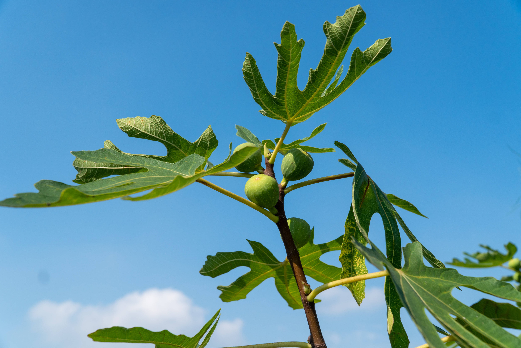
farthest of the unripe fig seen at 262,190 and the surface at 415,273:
the unripe fig seen at 262,190
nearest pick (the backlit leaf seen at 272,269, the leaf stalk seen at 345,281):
the leaf stalk
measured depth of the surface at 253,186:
44.2 cm
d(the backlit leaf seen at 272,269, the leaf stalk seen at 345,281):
17.7 cm
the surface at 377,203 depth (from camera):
46.6 cm
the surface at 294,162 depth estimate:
48.1 cm
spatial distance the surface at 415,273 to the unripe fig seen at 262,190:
16.4 cm
